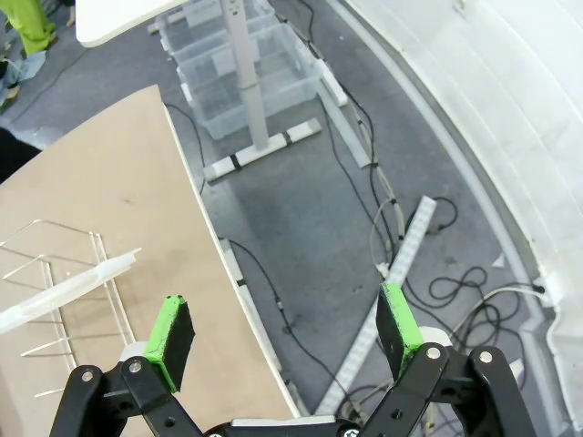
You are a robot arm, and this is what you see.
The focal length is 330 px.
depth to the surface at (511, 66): 1.0 m
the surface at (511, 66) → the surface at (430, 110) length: 0.6 m
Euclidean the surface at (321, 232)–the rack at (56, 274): 1.1 m
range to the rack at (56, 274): 0.3 m
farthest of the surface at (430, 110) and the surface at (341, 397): the surface at (430, 110)
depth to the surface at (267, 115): 1.5 m
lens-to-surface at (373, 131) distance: 1.5 m
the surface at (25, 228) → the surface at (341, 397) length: 1.2 m
